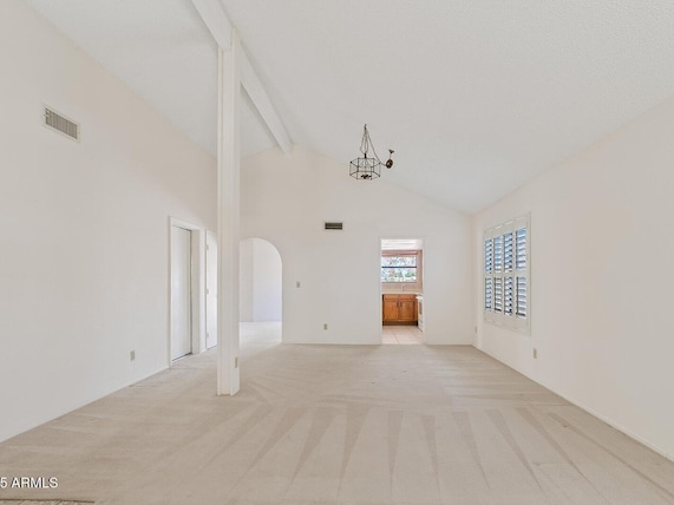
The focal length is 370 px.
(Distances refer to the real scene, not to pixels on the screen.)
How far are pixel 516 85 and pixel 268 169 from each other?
510 centimetres

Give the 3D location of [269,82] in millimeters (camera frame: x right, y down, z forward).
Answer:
(-840, -2149, 4711)

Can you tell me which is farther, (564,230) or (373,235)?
(373,235)

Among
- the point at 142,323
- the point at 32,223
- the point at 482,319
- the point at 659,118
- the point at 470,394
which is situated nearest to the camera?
the point at 659,118

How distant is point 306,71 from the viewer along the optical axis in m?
4.04

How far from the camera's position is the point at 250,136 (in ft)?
20.9

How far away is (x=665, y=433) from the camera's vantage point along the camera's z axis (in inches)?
92.4

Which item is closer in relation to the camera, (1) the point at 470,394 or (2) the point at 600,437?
(2) the point at 600,437

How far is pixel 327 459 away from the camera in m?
2.43

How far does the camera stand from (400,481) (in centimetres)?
215

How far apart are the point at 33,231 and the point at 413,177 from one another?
478 cm

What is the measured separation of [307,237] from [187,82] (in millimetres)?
3270

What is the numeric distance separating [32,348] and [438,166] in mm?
4697

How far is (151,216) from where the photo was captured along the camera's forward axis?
4.71 m

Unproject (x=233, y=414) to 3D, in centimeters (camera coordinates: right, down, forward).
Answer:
(-90, 142, 328)

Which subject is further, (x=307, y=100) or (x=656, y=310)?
(x=307, y=100)

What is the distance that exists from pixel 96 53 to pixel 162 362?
3574 mm

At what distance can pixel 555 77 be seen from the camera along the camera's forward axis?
2491 millimetres

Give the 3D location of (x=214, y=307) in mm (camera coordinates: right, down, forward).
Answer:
(-2114, 951, 6510)

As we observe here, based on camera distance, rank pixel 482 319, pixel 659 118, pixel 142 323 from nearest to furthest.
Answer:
pixel 659 118 → pixel 142 323 → pixel 482 319

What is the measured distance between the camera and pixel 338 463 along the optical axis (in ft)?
7.83

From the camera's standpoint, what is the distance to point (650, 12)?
5.88 feet

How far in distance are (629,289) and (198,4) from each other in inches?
163
